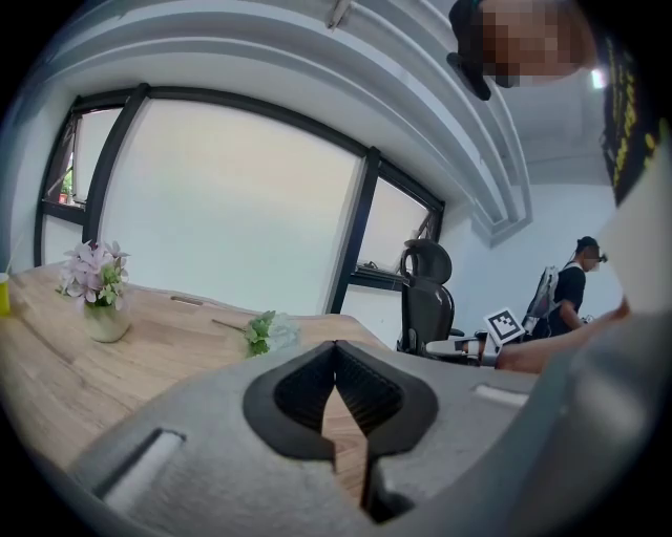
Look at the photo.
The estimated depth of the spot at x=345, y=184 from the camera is 99 centimetres.
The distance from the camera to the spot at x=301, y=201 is 89 centimetres.
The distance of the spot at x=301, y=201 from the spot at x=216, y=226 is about 50 centimetres.
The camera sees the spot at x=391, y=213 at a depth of 127 centimetres.
